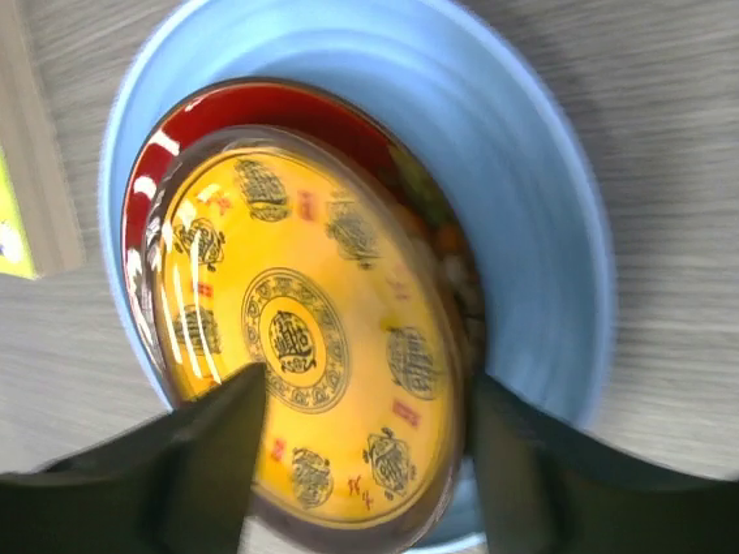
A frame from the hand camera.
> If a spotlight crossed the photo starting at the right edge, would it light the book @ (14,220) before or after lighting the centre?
after
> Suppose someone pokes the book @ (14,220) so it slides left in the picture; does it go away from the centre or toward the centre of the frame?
away from the centre
